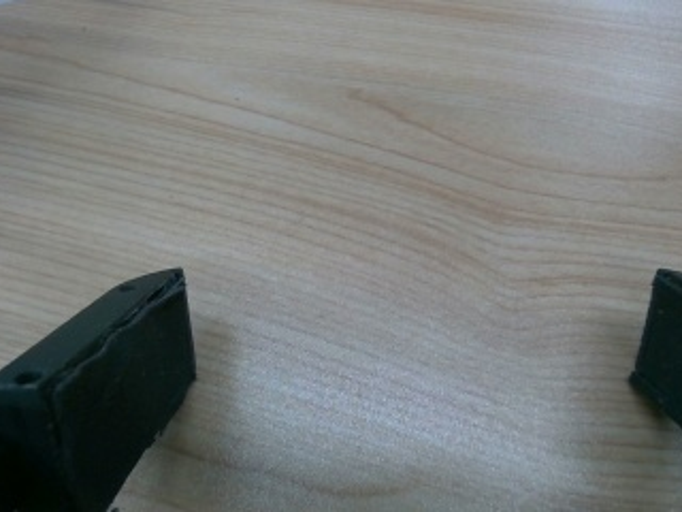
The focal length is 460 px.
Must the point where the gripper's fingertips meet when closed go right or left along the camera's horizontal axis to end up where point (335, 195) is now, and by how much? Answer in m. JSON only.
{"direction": "left", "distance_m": 0.018}

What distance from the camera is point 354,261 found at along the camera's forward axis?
4.21 inches

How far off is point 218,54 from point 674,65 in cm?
13.7

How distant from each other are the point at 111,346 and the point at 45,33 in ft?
0.446

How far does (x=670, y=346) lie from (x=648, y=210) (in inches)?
1.90

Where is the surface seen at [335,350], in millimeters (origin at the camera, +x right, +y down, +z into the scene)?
(-1, 20, 97)

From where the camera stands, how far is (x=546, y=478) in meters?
0.083

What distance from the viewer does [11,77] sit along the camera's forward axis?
0.143 m

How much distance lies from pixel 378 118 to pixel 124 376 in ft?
0.297

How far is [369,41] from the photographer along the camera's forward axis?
14.2 cm

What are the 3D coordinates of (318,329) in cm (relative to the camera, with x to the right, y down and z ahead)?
(-0.5, 1.6, 10.0)

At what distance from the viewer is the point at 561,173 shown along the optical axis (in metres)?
0.114

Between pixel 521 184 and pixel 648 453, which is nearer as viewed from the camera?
pixel 648 453

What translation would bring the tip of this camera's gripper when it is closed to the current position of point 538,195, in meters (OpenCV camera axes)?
(0.032, -0.022, 0.000)

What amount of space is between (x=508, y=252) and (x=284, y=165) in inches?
2.37

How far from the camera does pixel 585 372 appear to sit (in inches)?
3.59

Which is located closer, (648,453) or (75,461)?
(75,461)

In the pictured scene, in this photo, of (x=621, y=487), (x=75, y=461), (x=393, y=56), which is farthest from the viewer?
(x=393, y=56)

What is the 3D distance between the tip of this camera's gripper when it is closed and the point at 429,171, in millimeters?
29

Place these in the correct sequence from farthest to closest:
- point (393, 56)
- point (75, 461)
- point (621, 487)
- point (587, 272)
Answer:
point (393, 56), point (587, 272), point (621, 487), point (75, 461)

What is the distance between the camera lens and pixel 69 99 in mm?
138

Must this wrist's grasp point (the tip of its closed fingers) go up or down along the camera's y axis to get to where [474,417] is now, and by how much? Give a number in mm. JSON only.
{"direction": "down", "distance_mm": 25}

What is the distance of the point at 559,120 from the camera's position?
122mm

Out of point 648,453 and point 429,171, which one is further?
point 429,171

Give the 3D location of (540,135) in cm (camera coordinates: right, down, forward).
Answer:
(5.4, -3.2, 12.1)

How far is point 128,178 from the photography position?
0.402 ft
